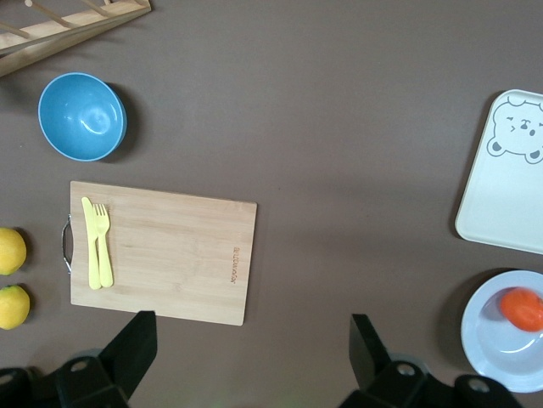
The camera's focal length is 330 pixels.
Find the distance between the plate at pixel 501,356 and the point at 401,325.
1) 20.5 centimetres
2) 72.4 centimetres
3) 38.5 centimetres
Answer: 1) 20.5 centimetres
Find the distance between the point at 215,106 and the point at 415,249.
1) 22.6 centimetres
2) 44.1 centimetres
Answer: 2) 44.1 centimetres
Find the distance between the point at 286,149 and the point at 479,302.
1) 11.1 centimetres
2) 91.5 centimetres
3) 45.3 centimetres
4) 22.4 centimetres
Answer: 3) 45.3 centimetres
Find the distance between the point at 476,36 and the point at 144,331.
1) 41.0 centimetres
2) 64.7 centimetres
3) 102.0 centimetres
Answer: 2) 64.7 centimetres
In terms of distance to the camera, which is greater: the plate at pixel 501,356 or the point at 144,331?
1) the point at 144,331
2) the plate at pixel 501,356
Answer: 2) the plate at pixel 501,356
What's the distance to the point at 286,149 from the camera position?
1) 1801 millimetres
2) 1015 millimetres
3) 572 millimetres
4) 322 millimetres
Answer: 3) 572 millimetres
